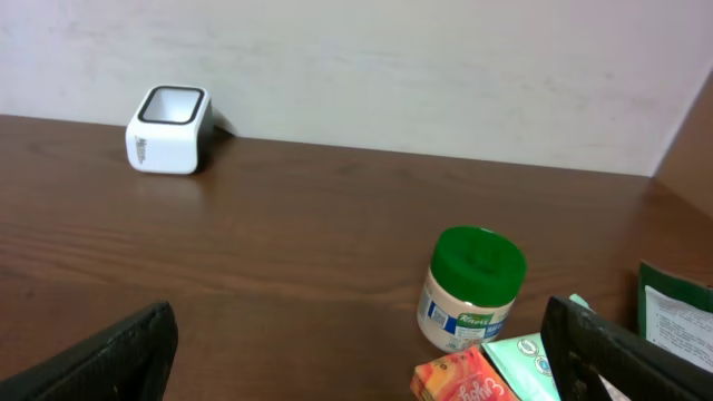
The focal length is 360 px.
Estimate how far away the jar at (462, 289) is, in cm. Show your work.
True size ≈ 6.1 cm
Edges: (426, 277), (511, 305)
Apparent size = √((511 − 426)² + (305 − 277)²) = 89 px
Depth = focal length × true size ÷ apparent size = 360 × 6.1 ÷ 89 = 24.7 cm
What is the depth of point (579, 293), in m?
0.366
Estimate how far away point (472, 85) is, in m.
0.572
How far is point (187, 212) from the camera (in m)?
0.415
